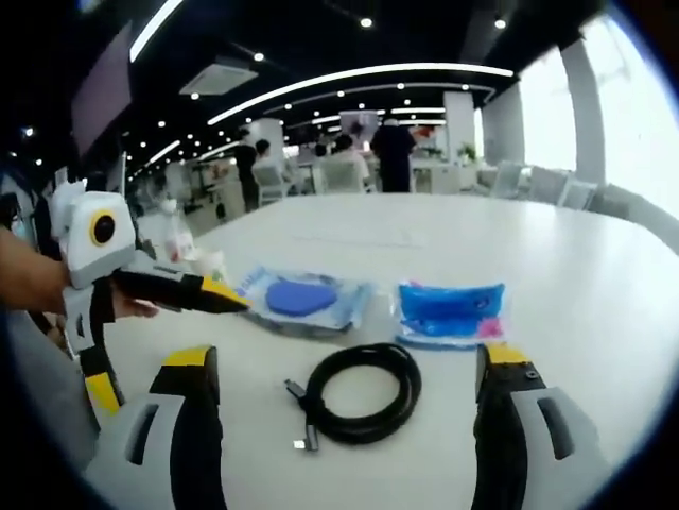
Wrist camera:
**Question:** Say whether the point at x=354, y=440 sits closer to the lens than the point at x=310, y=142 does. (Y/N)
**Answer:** Y

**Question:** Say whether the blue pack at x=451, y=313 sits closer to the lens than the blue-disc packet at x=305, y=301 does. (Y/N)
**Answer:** Y

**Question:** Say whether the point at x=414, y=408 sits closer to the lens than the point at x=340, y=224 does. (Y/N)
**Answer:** Y

